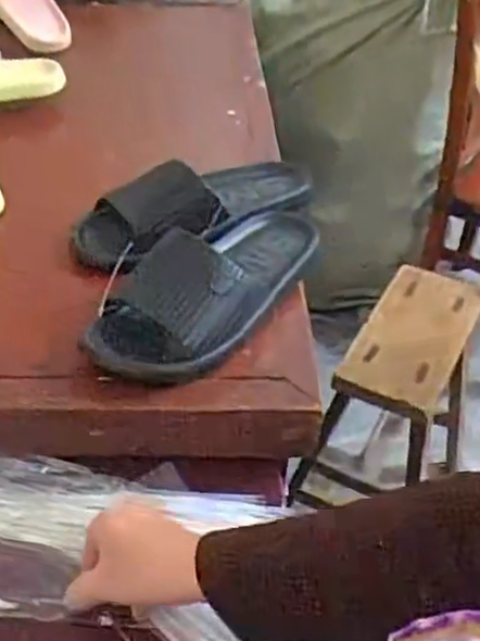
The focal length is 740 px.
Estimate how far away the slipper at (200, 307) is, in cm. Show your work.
Edge pixels: (279, 210), (120, 376)
Physical size across the line of sight ≈ 21.0 cm
Apparent size = sqrt((279 - 120)^2 + (376 - 210)^2) = 230 px
Distance = focal length * physical size / apparent size = 740 * 21.0 / 230 = 67.6 cm
